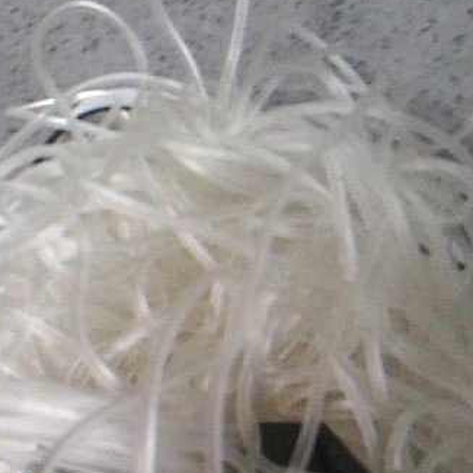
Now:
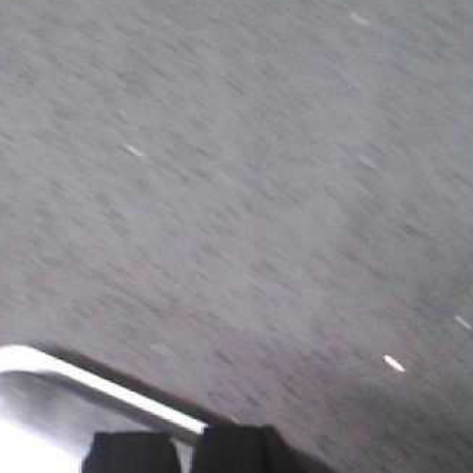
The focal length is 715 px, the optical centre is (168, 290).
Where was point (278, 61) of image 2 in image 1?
out of view
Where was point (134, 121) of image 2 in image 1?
out of view
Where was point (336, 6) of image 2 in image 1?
out of view
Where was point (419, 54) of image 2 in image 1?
out of view
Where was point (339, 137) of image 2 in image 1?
out of view
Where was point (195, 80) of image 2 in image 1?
out of view
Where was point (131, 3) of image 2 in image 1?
out of view
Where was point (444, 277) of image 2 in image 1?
out of view
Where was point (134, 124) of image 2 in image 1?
out of view
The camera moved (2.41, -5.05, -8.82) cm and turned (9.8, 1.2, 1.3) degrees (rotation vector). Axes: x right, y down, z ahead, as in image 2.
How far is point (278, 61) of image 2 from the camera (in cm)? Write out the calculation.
Same point in image 1: out of view, so can't triangulate
Estimated depth ≈ 33.4 cm
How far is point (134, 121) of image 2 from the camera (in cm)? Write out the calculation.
Same point in image 1: out of view, so can't triangulate
Estimated depth ≈ 33.6 cm
